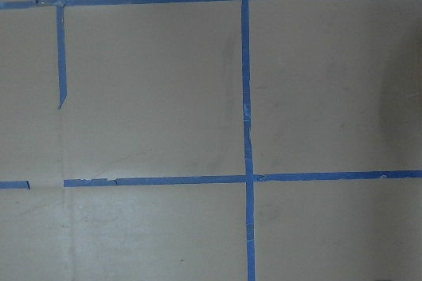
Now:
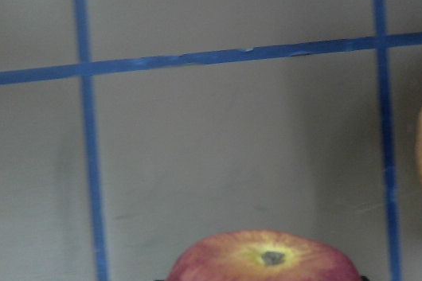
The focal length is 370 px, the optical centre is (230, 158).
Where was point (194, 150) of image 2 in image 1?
[308, 49]
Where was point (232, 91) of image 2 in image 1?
[333, 15]
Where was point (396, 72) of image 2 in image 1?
out of view
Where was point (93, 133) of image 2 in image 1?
[247, 35]
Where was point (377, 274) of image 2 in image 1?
[415, 135]
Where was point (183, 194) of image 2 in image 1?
[299, 76]
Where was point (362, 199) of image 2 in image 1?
[409, 87]
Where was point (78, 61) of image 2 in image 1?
out of view
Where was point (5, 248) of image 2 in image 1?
[189, 102]
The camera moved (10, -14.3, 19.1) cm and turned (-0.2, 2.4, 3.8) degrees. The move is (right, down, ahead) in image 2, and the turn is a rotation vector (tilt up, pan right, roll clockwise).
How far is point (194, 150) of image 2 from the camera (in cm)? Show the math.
In image 1: (308, 49)
Lens distortion: small
Without the rotation = (308, 49) rotated by (0.2, -2.4, -3.8) degrees = (285, 44)
Parallax in y = 44 - 150 = -106 px
Pixels from centre = 44 - 158 = -114 px
Depth = (focal length * move down - pixels from centre * move ahead) / parallax = (370 * (-14.3) - (-114) * 19.1) / (-106) = (-5291 - (-2177.4)) / (-106) = -3113.6 / (-106) = 29.4 cm
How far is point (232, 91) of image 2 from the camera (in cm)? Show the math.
In image 1: (333, 15)
Lens distortion: small
Without the rotation = (333, 15) rotated by (0.2, -2.4, -3.8) degrees = (307, 9)
Parallax in y = 9 - 91 = -82 px
Pixels from centre = 9 - 158 = -149 px
Depth = (focal length * move down - pixels from centre * move ahead) / parallax = (370 * (-14.3) - (-149) * 19.1) / (-82) = (-5291 - (-2845.9)) / (-82) = -2445.1 / (-82) = 29.8 cm
